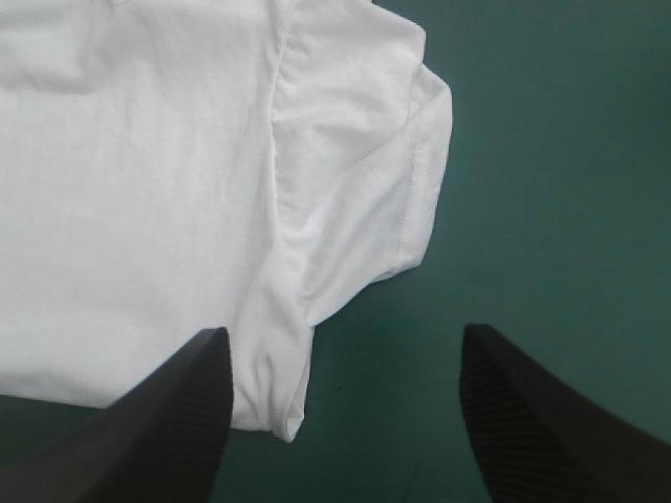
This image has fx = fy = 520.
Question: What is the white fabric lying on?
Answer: The white fabric is lying on a dark green surface.

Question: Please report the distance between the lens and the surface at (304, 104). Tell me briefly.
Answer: The depth is 30cm.

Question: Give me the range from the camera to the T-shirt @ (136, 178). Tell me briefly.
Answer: The T-shirt @ (136, 178) sits about 31cm away.

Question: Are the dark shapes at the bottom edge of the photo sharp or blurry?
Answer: Blurry and out of focus.

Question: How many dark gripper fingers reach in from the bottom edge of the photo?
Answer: There are two dark gripper fingers.

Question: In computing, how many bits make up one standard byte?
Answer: A standard byte is made up of eight bits.

